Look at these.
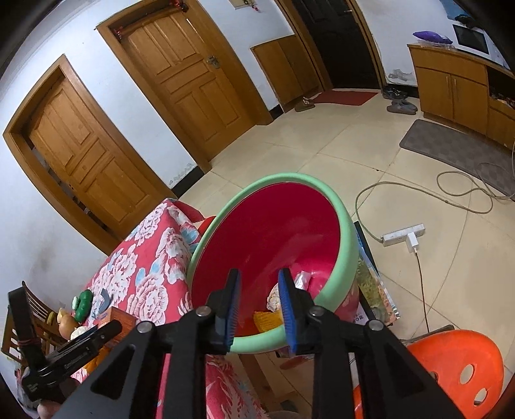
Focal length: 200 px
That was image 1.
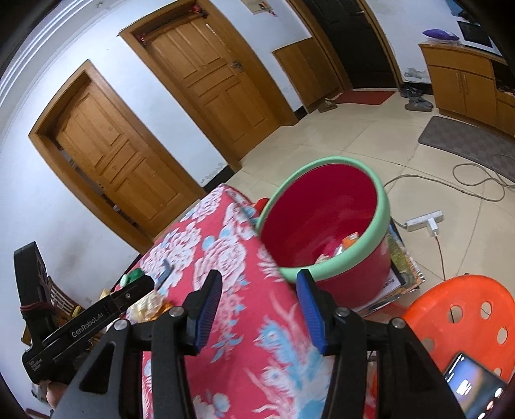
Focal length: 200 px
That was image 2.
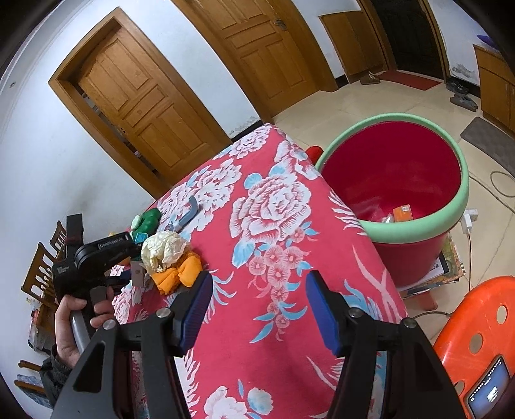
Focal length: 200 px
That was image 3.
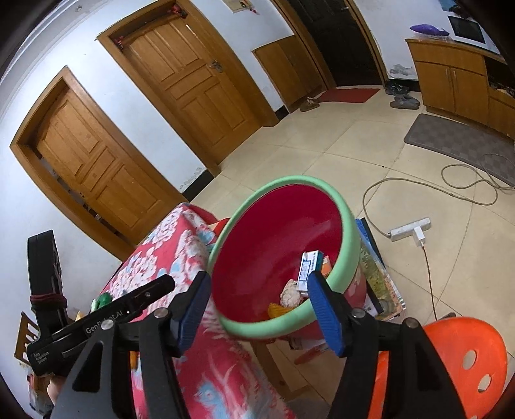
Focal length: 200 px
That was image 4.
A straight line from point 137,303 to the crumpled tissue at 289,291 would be 0.35 meters long.
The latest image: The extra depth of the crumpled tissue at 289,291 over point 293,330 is 0.25 meters.
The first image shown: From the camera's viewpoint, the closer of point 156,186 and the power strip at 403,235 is the power strip at 403,235.
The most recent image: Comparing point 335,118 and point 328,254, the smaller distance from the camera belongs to point 328,254.
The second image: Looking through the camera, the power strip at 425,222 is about 0.59 meters away.
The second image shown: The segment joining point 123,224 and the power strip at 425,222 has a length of 2.43 meters.
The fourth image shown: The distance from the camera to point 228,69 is 1.62 meters.
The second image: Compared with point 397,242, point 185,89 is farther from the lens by 1.16 meters.
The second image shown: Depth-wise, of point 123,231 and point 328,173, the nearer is point 328,173.
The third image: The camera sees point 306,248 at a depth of 0.18 meters.
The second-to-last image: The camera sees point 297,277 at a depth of 0.17 meters.
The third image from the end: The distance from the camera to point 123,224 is 1.76 meters.
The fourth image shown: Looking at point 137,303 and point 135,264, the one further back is point 135,264.
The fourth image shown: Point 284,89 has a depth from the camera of 1.88 meters.
